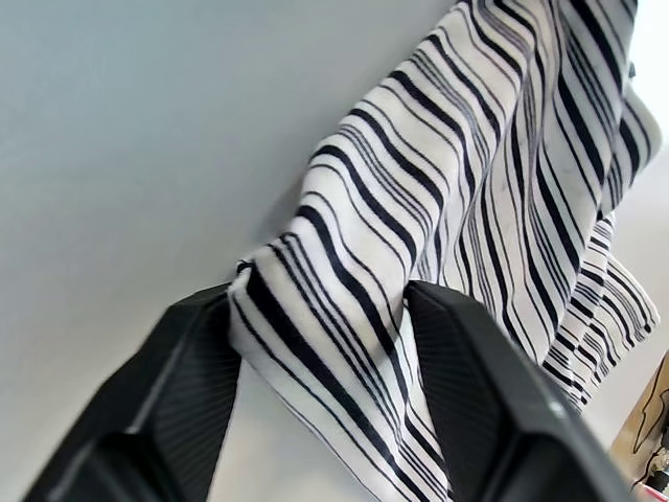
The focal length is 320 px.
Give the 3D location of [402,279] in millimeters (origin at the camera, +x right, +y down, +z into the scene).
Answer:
(20, 3, 90)

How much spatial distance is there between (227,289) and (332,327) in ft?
0.09

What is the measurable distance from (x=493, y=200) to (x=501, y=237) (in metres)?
0.02

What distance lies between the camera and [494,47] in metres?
0.10

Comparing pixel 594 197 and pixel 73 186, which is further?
pixel 594 197

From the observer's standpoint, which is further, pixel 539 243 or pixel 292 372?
pixel 539 243

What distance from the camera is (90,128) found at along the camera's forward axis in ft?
0.25

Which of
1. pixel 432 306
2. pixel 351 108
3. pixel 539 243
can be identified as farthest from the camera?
pixel 539 243

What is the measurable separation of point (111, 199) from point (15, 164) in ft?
0.07

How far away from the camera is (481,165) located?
0.11 meters

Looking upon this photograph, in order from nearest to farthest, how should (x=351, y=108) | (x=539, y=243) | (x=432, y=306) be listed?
(x=432, y=306) < (x=351, y=108) < (x=539, y=243)

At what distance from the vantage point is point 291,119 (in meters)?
0.09

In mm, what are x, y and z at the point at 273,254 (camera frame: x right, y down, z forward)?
(-14, -4, 76)

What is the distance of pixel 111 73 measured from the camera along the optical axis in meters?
0.08

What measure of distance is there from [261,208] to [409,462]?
0.12m

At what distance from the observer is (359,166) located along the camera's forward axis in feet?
0.29

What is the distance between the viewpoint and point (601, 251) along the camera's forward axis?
164 millimetres

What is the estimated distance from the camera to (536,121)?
0.395ft

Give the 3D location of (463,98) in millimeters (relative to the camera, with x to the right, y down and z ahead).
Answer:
(40, -53, 99)

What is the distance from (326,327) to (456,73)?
3.43 inches

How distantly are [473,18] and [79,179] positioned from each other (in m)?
0.12

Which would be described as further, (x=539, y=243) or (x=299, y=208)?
(x=539, y=243)

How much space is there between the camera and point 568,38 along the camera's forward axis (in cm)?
10.9
